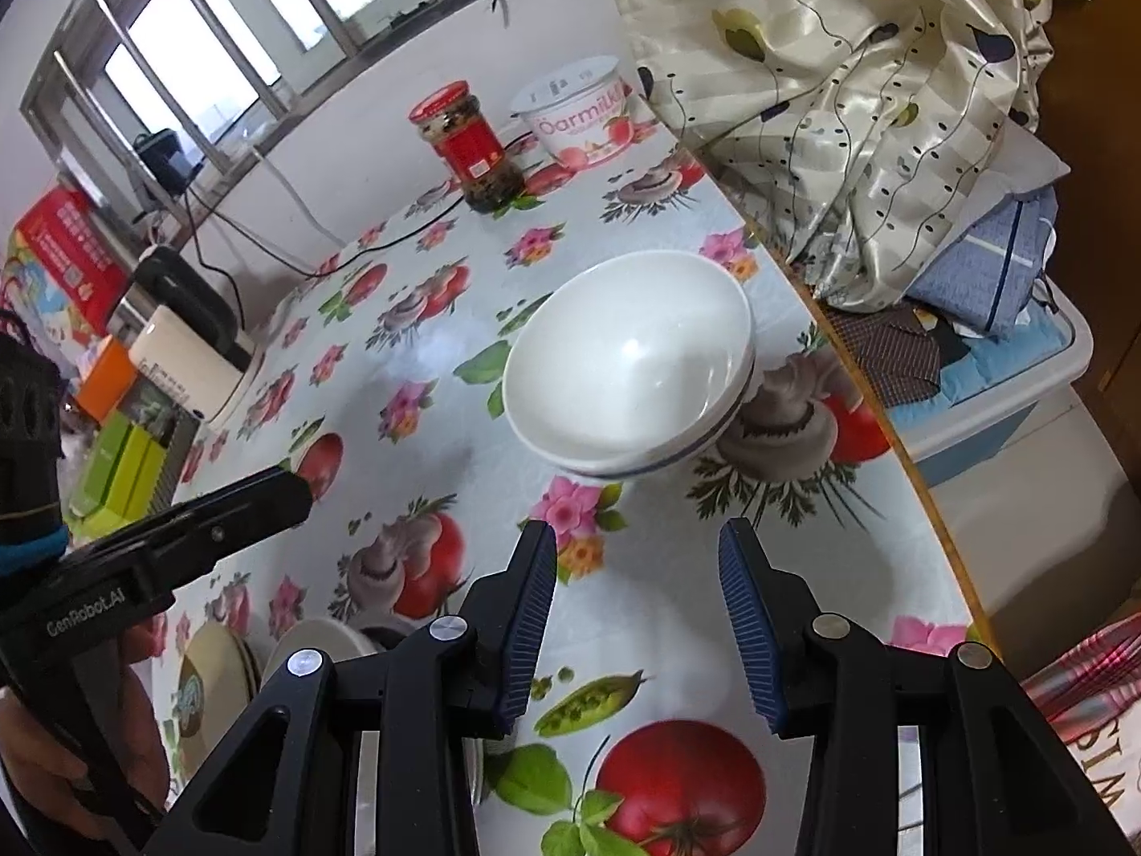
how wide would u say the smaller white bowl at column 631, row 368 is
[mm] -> 109 millimeters
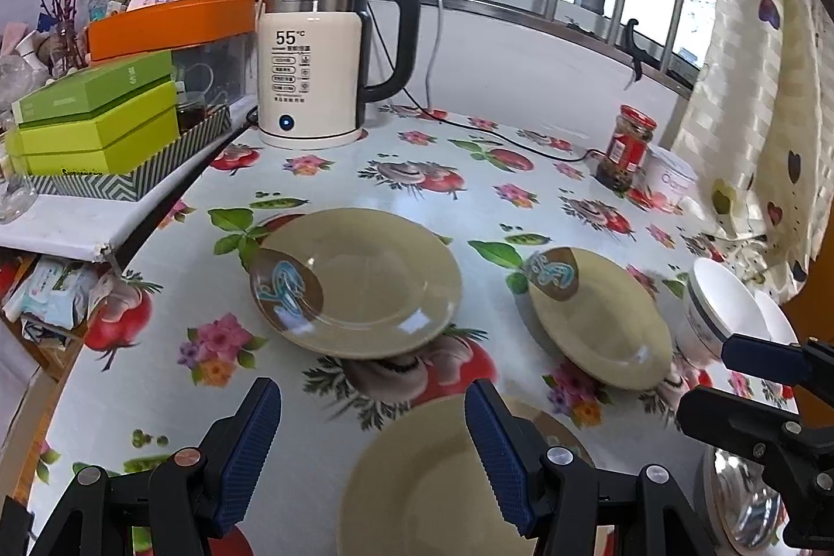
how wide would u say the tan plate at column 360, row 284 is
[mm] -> 147 millimeters
